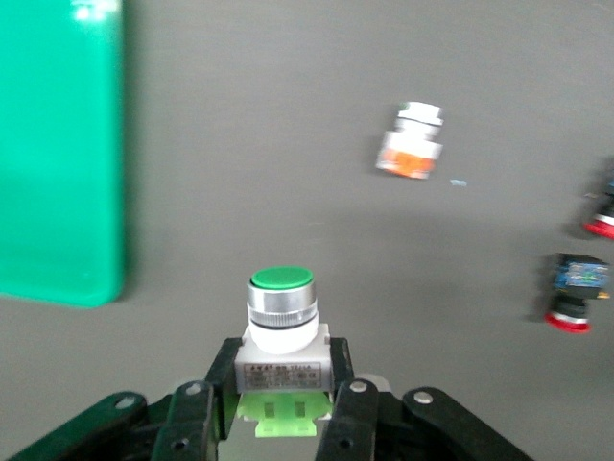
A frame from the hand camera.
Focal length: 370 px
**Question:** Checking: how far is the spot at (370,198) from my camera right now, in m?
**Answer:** 0.373 m

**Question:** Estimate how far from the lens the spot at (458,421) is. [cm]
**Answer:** 9.9 cm

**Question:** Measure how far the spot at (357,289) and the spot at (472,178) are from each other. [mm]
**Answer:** 163 mm

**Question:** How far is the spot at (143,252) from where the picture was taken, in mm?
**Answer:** 403 mm

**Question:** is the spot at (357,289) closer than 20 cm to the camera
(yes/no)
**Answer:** no

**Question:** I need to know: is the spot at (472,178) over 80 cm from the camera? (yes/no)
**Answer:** no

